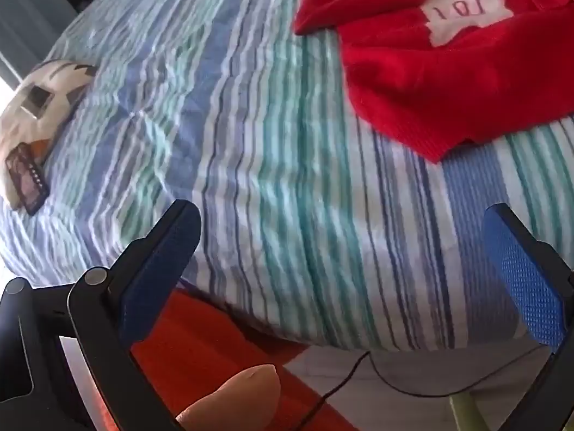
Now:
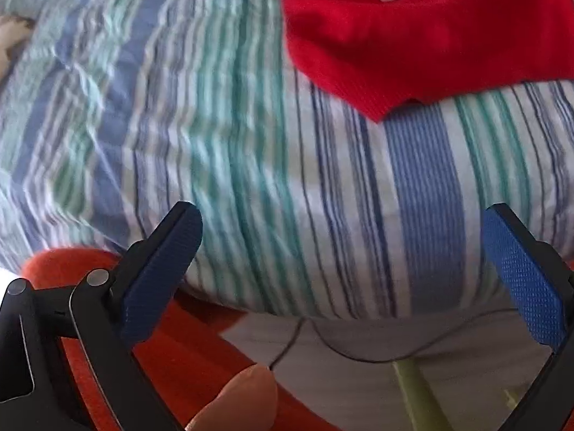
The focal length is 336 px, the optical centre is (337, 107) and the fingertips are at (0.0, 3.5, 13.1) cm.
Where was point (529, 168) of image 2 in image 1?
out of view
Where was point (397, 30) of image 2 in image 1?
[449, 74]
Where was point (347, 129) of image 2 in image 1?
[408, 171]
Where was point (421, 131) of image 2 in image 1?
[476, 169]
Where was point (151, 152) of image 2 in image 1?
[220, 195]
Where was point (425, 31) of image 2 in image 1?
[476, 73]
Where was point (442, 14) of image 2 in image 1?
[490, 55]
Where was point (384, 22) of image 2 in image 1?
[437, 67]
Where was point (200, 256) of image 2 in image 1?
[267, 291]
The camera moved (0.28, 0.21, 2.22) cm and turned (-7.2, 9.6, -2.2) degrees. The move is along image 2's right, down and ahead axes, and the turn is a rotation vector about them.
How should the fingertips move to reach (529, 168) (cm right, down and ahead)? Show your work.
Same point in image 1: out of view, so can't triangulate
Depth: about 26.2 cm
Right of the camera: about 17.2 cm
Down from the camera: about 5.5 cm
From the fingertips = (right, down, depth) - fingertips = (17.2, 5.5, 26.2) - (0.0, 3.5, 13.1) = (17.2, 2.0, 13.1) cm
Between the fingers? no
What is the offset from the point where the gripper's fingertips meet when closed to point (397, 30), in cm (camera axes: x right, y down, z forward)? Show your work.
Same point in image 1: (449, 74)
Lens distortion: small
With the camera's turn undone = (449, 74) rotated by (7.2, -9.6, 2.2) degrees = (393, 36)
Disparity in y = 36 - 30 = 6 px, too small to triangulate
Depth: about 31.7 cm
Right of the camera: about 5.8 cm
Down from the camera: about -7.5 cm
From the fingertips = (right, down, depth) - fingertips = (5.8, -7.5, 31.7) - (0.0, 3.5, 13.1) = (5.8, -11.0, 18.6) cm
Between the fingers? no
